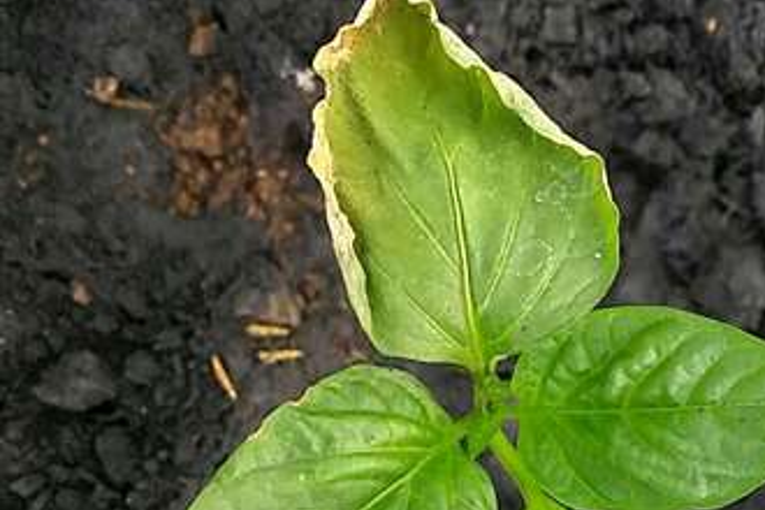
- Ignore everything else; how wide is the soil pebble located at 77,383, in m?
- I'd put it at 0.010 m.
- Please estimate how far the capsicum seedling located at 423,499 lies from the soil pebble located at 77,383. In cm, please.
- roughly 9.0 cm
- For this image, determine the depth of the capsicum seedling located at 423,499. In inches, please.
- Roughly 12.8 in.
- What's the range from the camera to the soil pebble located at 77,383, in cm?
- The depth is 38.8 cm.
